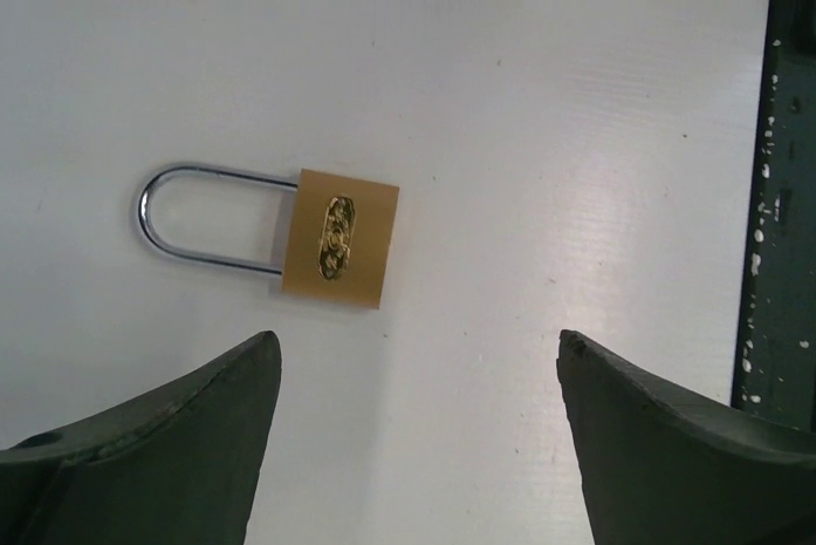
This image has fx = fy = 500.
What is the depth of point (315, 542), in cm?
23.6
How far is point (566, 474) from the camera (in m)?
0.248
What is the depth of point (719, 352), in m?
0.256
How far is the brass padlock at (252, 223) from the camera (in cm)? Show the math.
Actual span: about 11.8 cm
Edge pixels: (138, 203), (389, 247)
Apparent span = sqrt((389 - 138)^2 + (247 - 203)^2) = 255 px
Distance = focal length * actual span / apparent span = 500 * 11.8 / 255 = 23.1 cm
